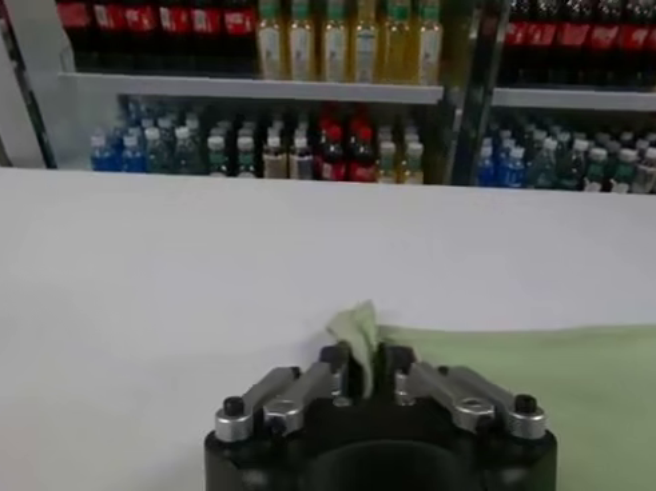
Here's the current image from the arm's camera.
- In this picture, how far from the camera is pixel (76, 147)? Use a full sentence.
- The distance from the camera to pixel (76, 147) is 113.6 centimetres.
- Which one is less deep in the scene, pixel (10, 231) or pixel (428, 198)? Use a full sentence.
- Checking pixel (10, 231) against pixel (428, 198), the one with less depth is pixel (10, 231).
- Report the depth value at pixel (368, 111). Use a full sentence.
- The camera is separated from pixel (368, 111) by 126.5 centimetres.
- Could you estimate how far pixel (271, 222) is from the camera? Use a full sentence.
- From the viewpoint of this photo, pixel (271, 222) is 35.6 centimetres away.
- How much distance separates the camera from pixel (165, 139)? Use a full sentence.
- Along the camera's viewing axis, pixel (165, 139) is 113.1 centimetres out.
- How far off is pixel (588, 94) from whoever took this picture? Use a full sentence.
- The range from the camera to pixel (588, 94) is 103.1 centimetres.
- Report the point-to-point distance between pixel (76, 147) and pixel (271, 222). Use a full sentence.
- In the real scene, pixel (76, 147) and pixel (271, 222) are separated by 100.8 centimetres, point to point.
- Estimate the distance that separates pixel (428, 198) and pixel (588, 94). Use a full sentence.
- Between pixel (428, 198) and pixel (588, 94), the distance is 88.3 centimetres.
